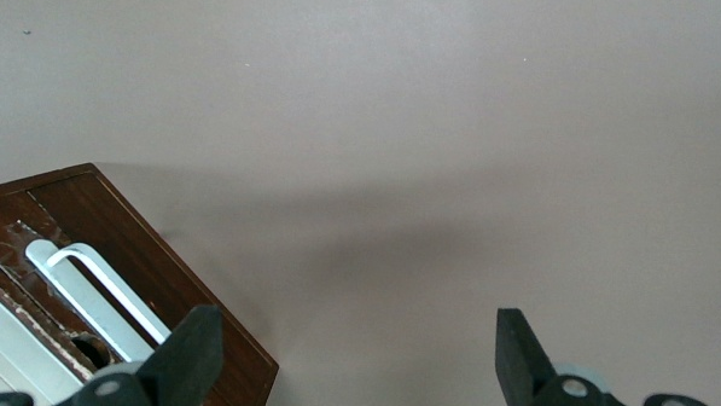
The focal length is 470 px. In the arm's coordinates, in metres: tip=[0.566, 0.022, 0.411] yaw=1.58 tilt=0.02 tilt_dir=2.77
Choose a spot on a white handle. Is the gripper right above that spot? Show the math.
White handle: pixel (102, 293)
Where the gripper would land: (375, 136)
Error right in the picture ≈ -0.260 m
Error up in the picture ≈ -0.129 m
Picture right, in the arm's axes = (cos(yaw), sin(yaw)) = (cos(1.58), sin(1.58)) = (-0.009, 1.000)
Picture up, in the arm's axes = (-sin(yaw), cos(yaw)) = (-1.000, -0.009)
Move = error right × picture right + error up × picture up = -0.260 × (-0.009, 1.000) + (-0.129) × (-1.000, -0.009) = (0.131, -0.259) m
Target = tip + move = (0.566, 0.022) + (0.131, -0.259) = (0.697, -0.237) m
Length of the move = √(0.131² + (-0.259)²) = 0.290 m
Lined up (within 0.02 m)? 0.290 ≥ 0.02, so no
